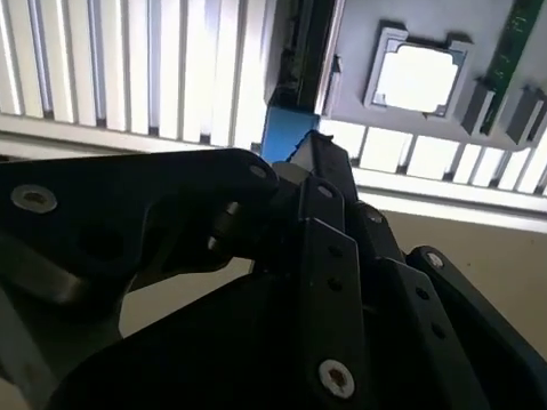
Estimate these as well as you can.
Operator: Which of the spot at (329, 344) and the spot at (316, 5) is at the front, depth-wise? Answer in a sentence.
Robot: The spot at (329, 344) is in front.
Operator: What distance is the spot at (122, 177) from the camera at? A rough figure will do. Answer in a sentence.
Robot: It's 4 in away.
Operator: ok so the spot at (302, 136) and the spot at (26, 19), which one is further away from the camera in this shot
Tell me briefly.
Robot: the spot at (26, 19)
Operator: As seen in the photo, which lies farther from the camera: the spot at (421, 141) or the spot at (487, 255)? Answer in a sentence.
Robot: The spot at (487, 255), it's more distant.
